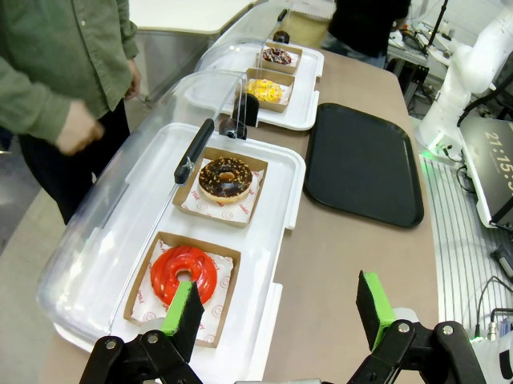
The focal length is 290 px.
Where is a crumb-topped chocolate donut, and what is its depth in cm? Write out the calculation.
Position in the image: (225, 178)
Opposite edges: (199, 180), (251, 180)
Size in the image = 251 - 199 = 52 px
True size ≈ 9.1 cm
Distance from the camera = focal length · true size / size in the image = 290 · 9.1 / 52 = 50.8 cm
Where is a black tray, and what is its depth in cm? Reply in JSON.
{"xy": [361, 158], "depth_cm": 62.6}
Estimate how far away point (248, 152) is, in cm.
57.4
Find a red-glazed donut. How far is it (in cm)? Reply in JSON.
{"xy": [179, 259], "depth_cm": 38.8}
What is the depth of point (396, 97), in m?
0.843
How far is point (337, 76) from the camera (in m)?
0.860
